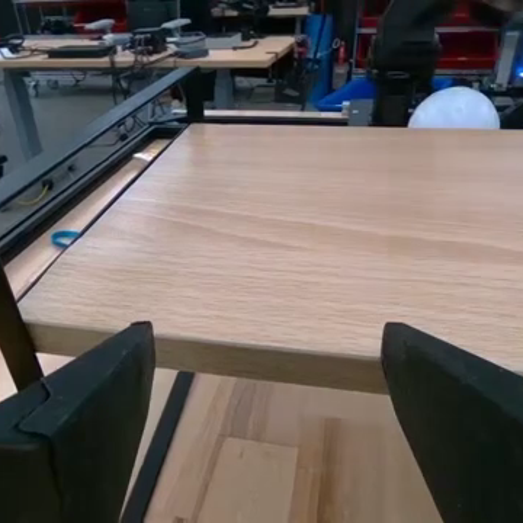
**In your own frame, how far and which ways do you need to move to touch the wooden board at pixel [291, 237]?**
0.5 inches to the right, then 0.2 inches up, then 2.8 inches forward

